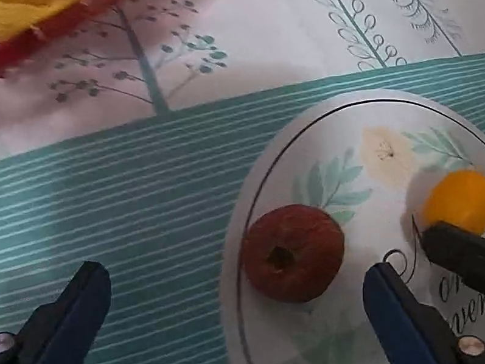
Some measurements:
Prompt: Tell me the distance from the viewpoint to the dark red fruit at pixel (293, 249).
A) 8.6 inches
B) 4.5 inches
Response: B

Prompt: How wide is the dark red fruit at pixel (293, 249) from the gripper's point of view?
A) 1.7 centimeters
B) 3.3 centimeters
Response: B

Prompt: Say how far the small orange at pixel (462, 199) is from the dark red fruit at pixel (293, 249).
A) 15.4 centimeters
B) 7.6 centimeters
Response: B

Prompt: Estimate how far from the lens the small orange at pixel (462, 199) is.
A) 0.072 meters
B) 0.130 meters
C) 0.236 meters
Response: B

